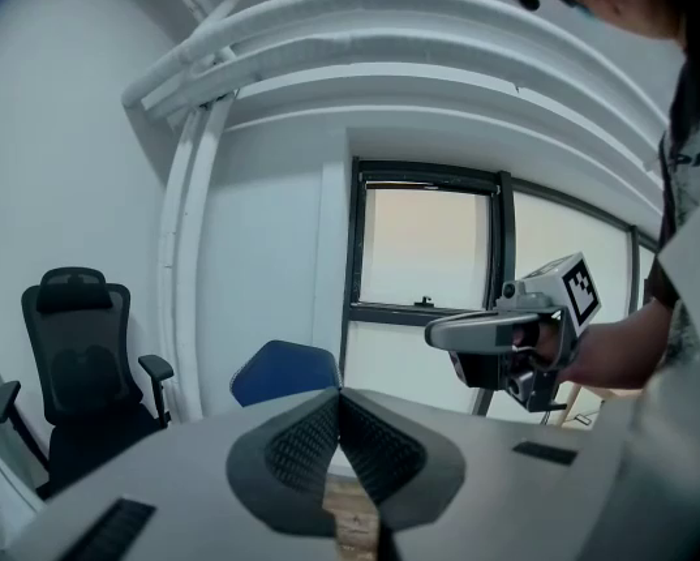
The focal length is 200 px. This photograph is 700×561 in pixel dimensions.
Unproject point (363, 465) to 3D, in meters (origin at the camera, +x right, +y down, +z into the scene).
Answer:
(0.008, 0.087, 0.072)

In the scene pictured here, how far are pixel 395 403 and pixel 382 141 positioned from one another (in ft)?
3.547

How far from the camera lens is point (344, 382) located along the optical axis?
3.559 feet

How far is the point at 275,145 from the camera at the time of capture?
840 millimetres

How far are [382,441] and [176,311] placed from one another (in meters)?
0.974

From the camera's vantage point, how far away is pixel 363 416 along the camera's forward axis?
3.08 inches

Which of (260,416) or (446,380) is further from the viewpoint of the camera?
(446,380)

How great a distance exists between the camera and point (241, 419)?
60 millimetres

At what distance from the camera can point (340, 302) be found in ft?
2.925

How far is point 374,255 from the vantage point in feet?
3.614

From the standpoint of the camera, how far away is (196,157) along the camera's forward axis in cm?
66.1

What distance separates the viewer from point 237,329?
870 millimetres

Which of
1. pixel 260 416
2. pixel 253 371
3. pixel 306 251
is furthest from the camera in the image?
pixel 306 251

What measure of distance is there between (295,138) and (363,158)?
1.267ft

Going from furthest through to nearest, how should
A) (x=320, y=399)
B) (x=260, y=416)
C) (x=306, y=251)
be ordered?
(x=306, y=251)
(x=320, y=399)
(x=260, y=416)

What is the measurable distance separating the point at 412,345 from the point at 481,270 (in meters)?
0.578

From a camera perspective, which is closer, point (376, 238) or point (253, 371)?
point (253, 371)

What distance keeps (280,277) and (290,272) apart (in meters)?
0.050

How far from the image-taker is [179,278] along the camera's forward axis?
66.1cm

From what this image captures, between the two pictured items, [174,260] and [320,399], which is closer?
[320,399]

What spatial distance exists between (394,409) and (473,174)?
1296 mm

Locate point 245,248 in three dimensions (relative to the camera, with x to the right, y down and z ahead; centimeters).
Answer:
(-49.6, -15.7, 86.1)

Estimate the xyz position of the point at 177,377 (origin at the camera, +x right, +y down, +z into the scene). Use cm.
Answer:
(-83.2, 47.1, 69.0)
